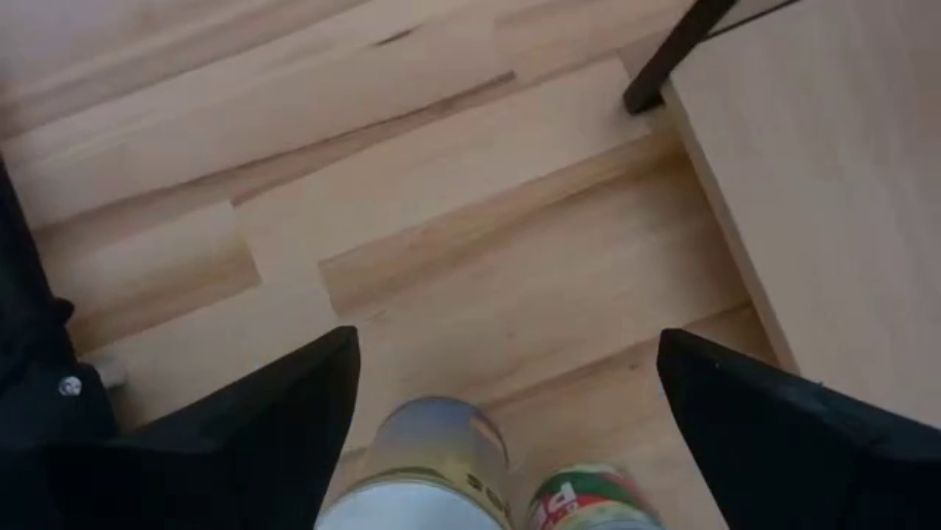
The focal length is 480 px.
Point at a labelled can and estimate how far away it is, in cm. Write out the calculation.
Location: (585, 499)
Endpoints: (534, 496), (641, 496)
Apparent size = 641 - 534 = 107 px
Actual size ≈ 4.8 cm
Distance = focal length * actual size / apparent size = 480 * 4.8 / 107 = 21.5 cm
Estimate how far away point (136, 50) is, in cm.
23.6
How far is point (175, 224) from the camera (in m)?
0.234
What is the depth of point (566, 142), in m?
0.234
